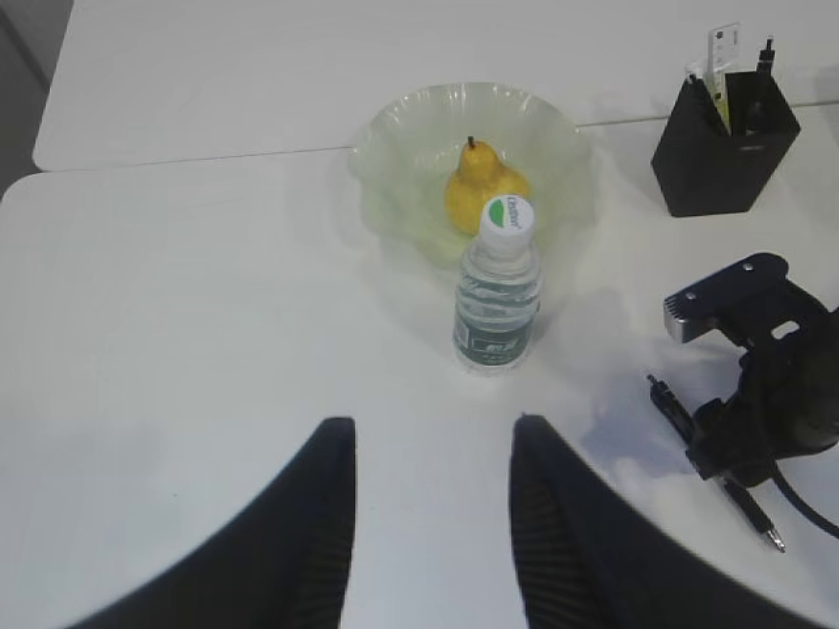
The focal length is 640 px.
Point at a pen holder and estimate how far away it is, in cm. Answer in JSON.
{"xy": [721, 172], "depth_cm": 54.5}
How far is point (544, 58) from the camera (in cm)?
72.1
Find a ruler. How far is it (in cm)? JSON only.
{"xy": [720, 59], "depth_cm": 54.5}
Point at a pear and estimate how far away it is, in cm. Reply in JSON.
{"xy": [479, 184], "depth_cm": 53.7}
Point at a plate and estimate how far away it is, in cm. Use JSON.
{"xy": [395, 146], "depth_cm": 60.9}
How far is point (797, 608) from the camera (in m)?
0.423
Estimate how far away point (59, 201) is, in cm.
62.2
